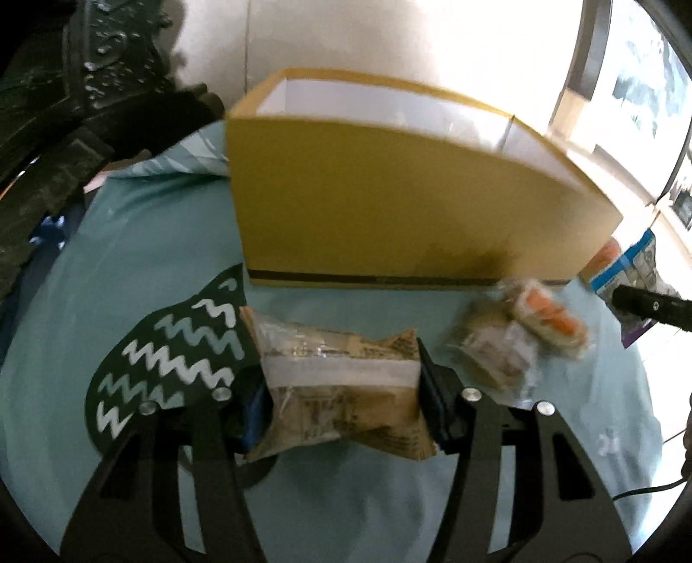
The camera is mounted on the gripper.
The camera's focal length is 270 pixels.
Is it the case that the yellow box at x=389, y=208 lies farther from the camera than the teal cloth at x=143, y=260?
no
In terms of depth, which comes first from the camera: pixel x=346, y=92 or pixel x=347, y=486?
pixel x=347, y=486
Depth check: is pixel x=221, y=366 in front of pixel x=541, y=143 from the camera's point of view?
yes
